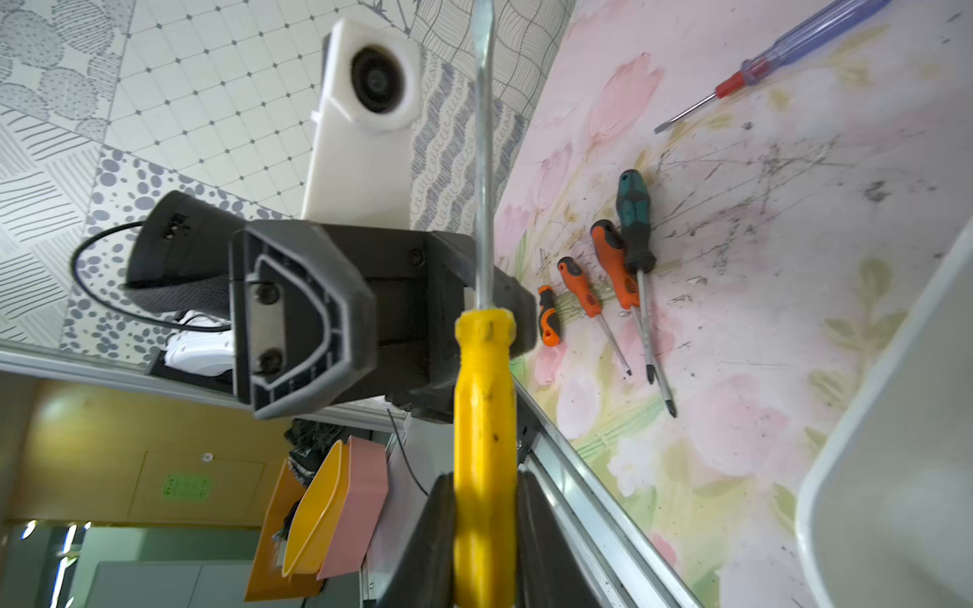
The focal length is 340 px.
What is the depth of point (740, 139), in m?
0.29
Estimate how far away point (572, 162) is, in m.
0.50
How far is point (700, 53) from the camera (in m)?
0.35
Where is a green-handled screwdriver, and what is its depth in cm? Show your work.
Pixel: (633, 201)
Opposite edges: (629, 170), (654, 374)
Size in the image = √((654 - 629)² + (374 - 170)²) = 206 px
True size ≈ 19.6 cm
Distance from the camera = focal length · true size / size in the image = 340 · 19.6 / 206 = 32.3 cm
